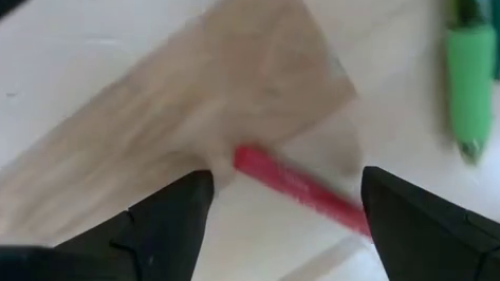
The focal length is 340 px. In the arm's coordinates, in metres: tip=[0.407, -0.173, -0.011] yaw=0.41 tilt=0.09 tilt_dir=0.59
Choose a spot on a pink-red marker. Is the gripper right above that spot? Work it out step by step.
Pink-red marker: at (295, 184)
Going straight down, the gripper lands at: (286, 184)
Error right in the picture ≈ 0.002 m
Error up in the picture ≈ 0.002 m
Picture right, in the arm's axes = (cos(yaw), sin(yaw)) = (cos(0.41), sin(0.41)) = (0.917, 0.399)
Picture up, in the arm's axes = (-sin(yaw), cos(yaw)) = (-0.399, 0.917)
Move = error right × picture right + error up × picture up = 0.002 × (0.917, 0.399) + 0.002 × (-0.399, 0.917) = (0.001, 0.003) m
Target = tip + move = (0.407, -0.173) + (0.001, 0.003) = (0.408, -0.170) m
Distance to move = √(0.001² + 0.003²) = 0.003 m
Lined up (within 0.02 m)? 0.003 < 0.02, so yes
